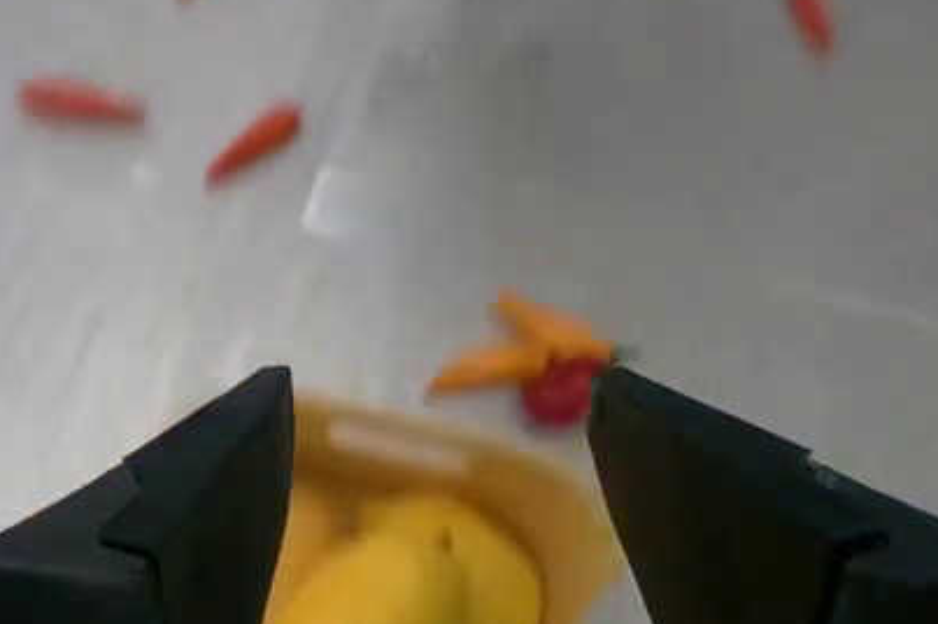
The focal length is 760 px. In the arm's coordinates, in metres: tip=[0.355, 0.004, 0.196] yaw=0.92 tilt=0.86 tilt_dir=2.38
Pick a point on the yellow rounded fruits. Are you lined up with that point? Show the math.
Yellow rounded fruits: pixel (403, 578)
Where the gripper would land if lowered vertically: (357, 550)
Error right in the image ≈ 0.012 m
Error up in the image ≈ -0.009 m
Image right, in the arm's axes = (cos(yaw), sin(yaw)) = (cos(0.92), sin(0.92)) = (0.606, 0.796)
Image up, in the arm's axes = (-sin(yaw), cos(yaw)) = (-0.796, 0.606)
Move = error right * image right + error up * image up = 0.012 * (0.606, 0.796) + (-0.009) * (-0.796, 0.606) = (0.014, 0.004) m
Target = tip + move = (0.355, 0.004) + (0.014, 0.004) = (0.369, 0.008) m
Distance to move = sqrt(0.014^2 + 0.004^2) = 0.015 m
Lined up (within 0.02 m)? 0.015 < 0.02, so yes
